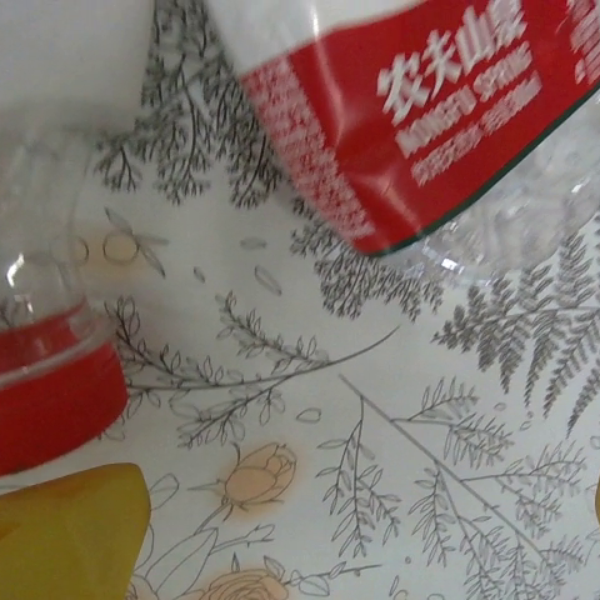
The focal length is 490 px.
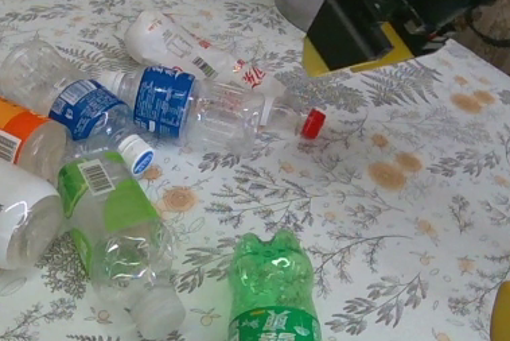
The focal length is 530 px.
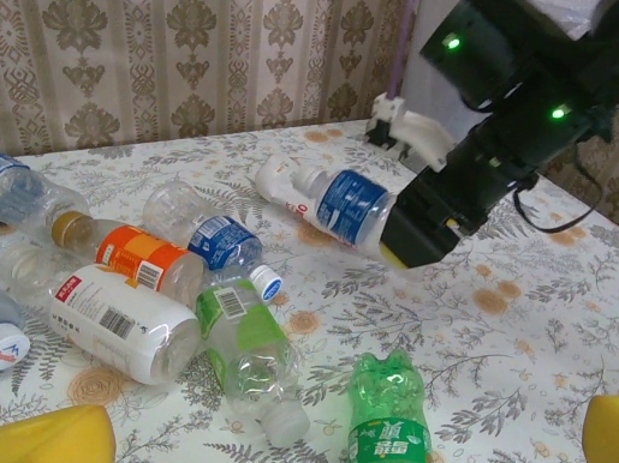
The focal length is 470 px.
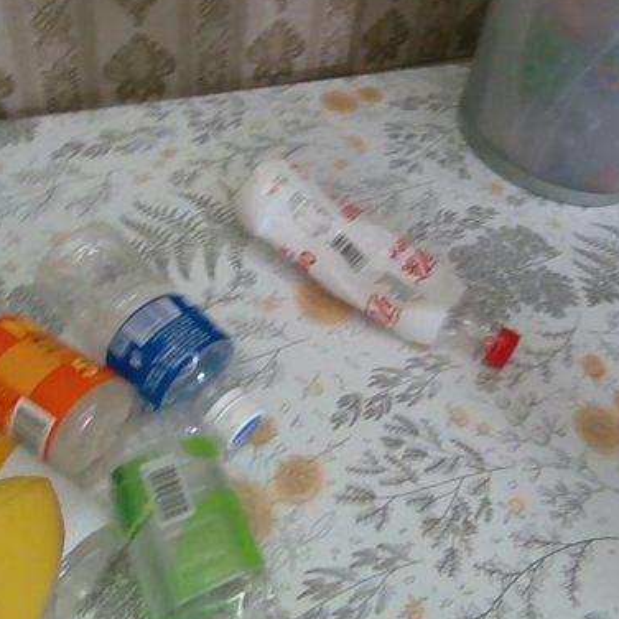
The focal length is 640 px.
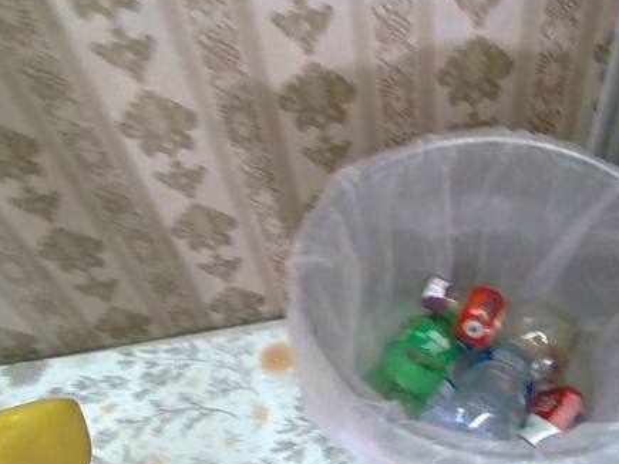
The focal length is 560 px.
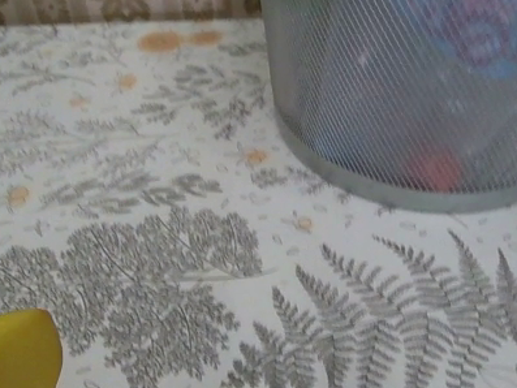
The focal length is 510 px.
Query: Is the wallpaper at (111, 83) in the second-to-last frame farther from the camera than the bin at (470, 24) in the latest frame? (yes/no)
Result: yes
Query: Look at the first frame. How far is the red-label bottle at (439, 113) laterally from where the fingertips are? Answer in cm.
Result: right: 1.2 cm
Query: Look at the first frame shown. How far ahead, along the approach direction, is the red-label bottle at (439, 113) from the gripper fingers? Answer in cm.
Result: roughly 2.4 cm
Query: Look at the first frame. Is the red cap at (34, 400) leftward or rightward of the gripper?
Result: left
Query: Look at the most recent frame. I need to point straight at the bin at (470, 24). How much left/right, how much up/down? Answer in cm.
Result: right: 7.2 cm / up: 2.4 cm
